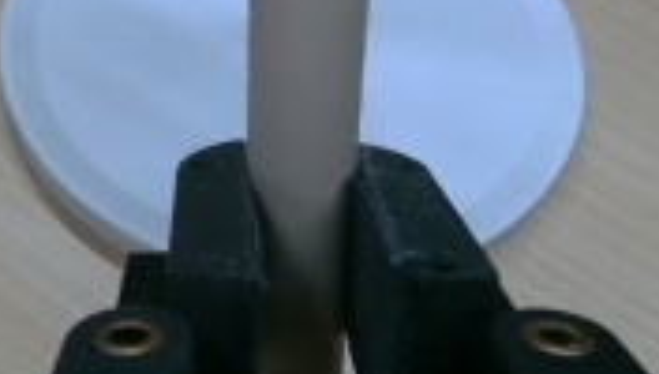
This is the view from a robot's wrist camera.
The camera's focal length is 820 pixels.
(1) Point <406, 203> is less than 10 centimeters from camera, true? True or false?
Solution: true
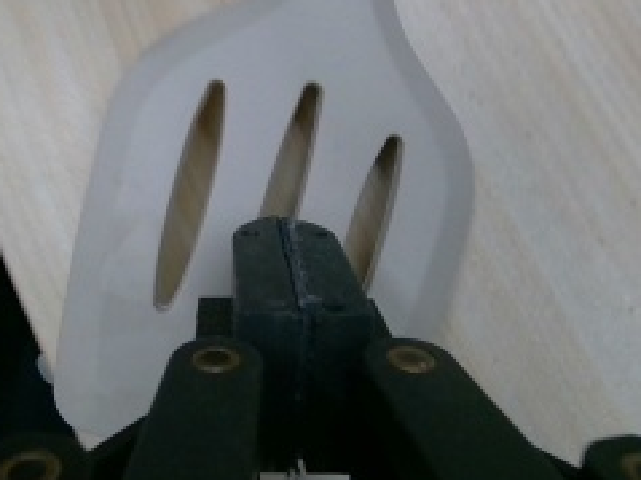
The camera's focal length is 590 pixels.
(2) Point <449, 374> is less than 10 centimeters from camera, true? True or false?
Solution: true
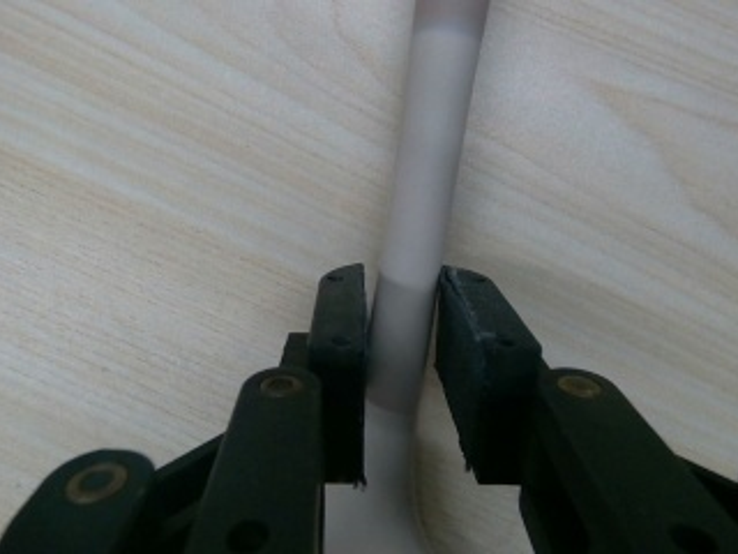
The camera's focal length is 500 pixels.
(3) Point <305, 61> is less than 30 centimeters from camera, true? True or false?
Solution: true
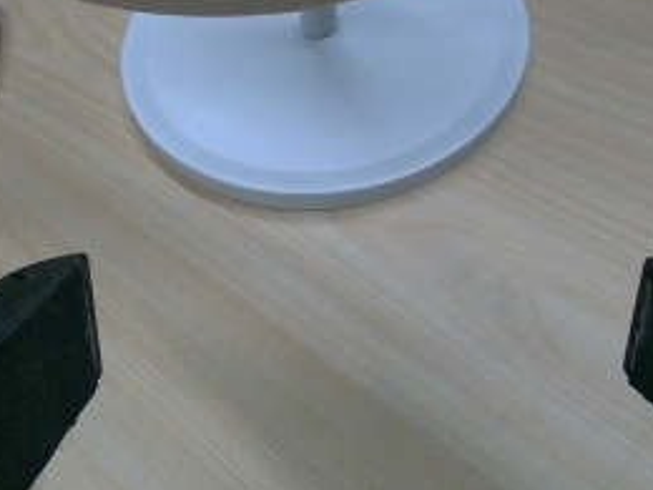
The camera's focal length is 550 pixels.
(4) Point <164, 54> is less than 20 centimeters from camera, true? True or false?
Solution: false
